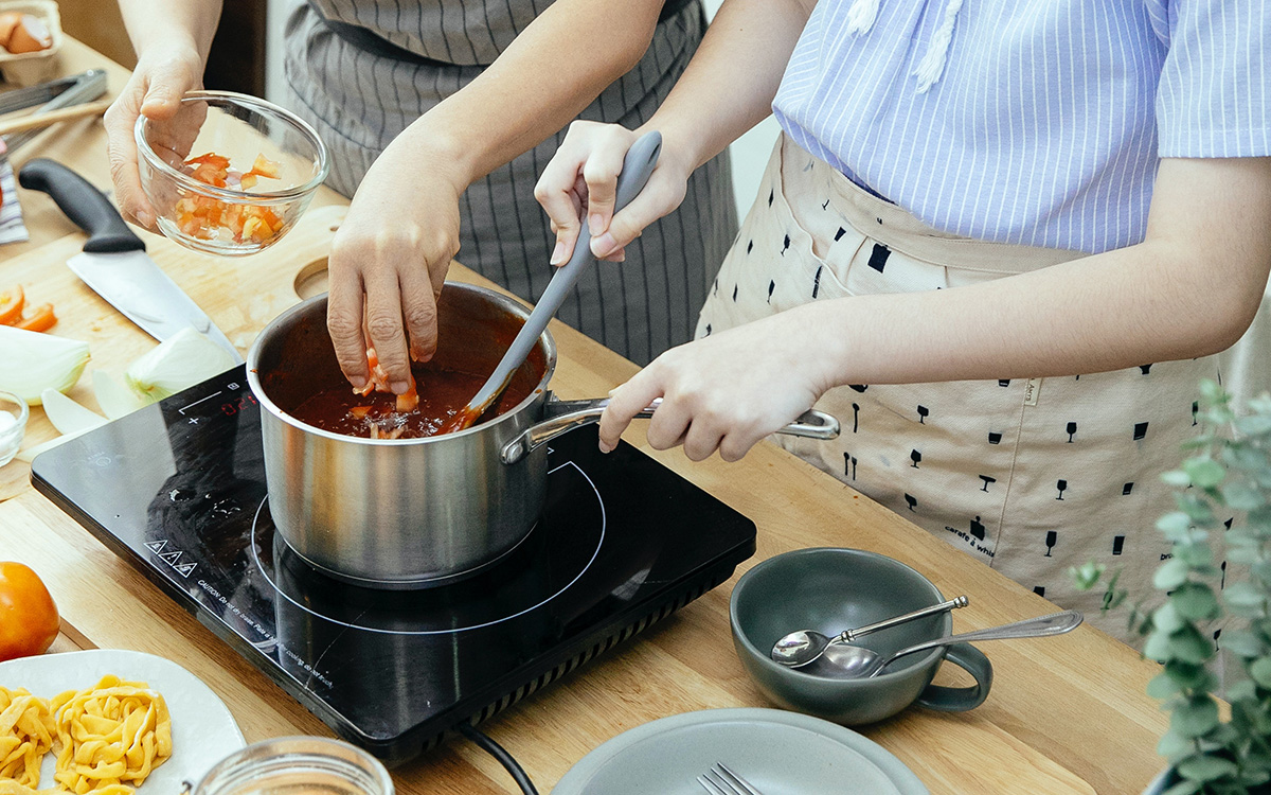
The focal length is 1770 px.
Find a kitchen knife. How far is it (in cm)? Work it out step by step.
Location: (120, 257)
Edge pixels: (31, 160), (234, 361)
Size in pixels = √((234 − 31)² + (361 − 160)²) = 286 px
Actual size ≈ 21.6 cm
Distance from the camera = focal length × actual size / size in pixels = 1770 × 21.6 / 286 = 133.7 cm
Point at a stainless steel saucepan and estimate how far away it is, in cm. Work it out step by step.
Location: (414, 476)
Edge pixels: (267, 465), (831, 420)
Size in pixels = √((831 − 267)² + (465 − 420)²) = 566 px
Actual size ≈ 31.2 cm
Distance from the camera = focal length × actual size / size in pixels = 1770 × 31.2 / 566 = 97.6 cm
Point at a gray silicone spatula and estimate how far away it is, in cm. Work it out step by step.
Location: (559, 284)
Edge pixels: (450, 431), (661, 134)
Size in pixels = √((661 − 450)² + (431 − 134)²) = 364 px
Actual size ≈ 21.5 cm
Distance from the camera = focal length × actual size / size in pixels = 1770 × 21.5 / 364 = 104.5 cm
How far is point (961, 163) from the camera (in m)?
1.102
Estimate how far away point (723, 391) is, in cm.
100.6
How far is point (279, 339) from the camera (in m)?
1.027
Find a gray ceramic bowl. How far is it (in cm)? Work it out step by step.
Location: (838, 610)
Edge pixels: (733, 594), (990, 683)
Size in pixels = √((990 − 733)² + (683 − 594)²) = 272 px
Actual size ≈ 15.5 cm
Distance from the camera = focal length × actual size / size in pixels = 1770 × 15.5 / 272 = 100.9 cm
